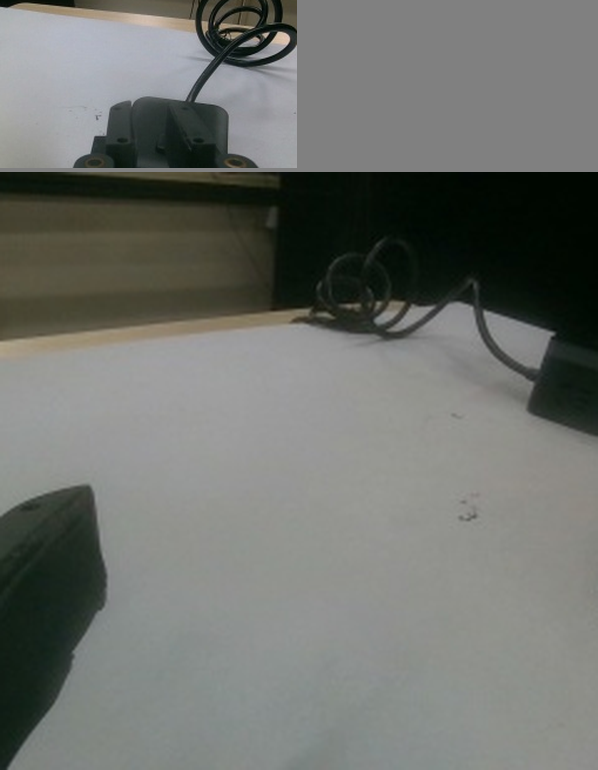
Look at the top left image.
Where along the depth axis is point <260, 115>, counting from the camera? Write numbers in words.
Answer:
twenty-four centimetres
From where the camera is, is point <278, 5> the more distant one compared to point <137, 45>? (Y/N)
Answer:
N
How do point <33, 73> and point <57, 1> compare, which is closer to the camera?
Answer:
point <33, 73>
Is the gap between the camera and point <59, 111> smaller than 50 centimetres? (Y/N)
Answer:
Y
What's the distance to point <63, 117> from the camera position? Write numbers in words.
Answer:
twenty-four centimetres
